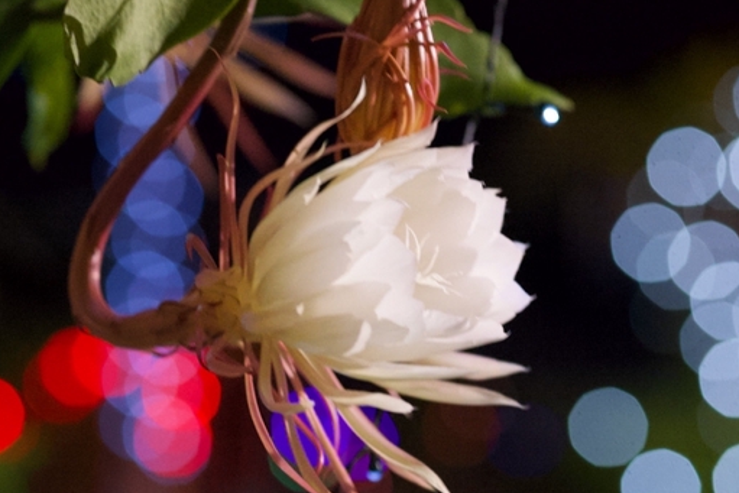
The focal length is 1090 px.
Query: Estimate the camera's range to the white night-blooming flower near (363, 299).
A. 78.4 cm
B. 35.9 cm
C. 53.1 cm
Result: B.
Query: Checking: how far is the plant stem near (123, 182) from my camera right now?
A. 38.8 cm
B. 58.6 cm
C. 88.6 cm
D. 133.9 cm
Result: A.
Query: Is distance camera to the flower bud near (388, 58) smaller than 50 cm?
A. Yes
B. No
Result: A.
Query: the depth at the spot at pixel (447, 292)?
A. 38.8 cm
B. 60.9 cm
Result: A.
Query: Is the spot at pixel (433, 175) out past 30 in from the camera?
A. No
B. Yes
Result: A.
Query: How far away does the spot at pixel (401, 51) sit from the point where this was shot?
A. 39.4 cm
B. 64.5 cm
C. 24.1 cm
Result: A.
